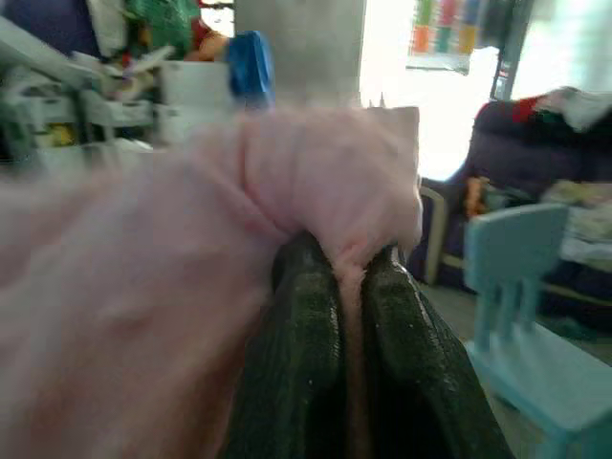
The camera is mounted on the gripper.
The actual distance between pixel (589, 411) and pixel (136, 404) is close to 42.6 inches.
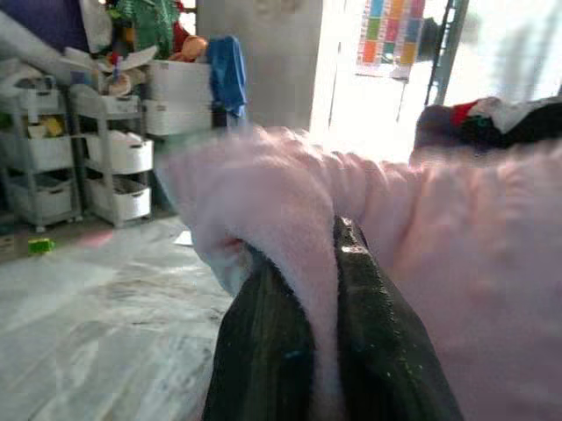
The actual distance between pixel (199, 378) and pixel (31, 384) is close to 19.8 inches.
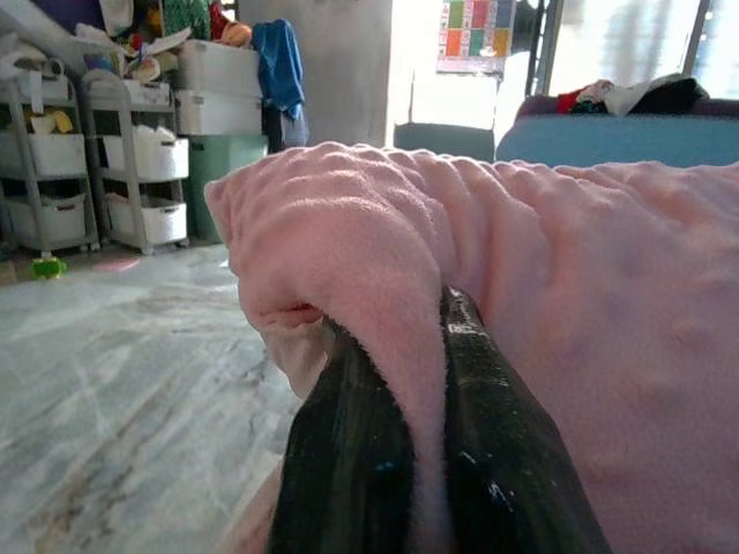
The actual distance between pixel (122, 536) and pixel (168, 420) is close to 11.5 inches.
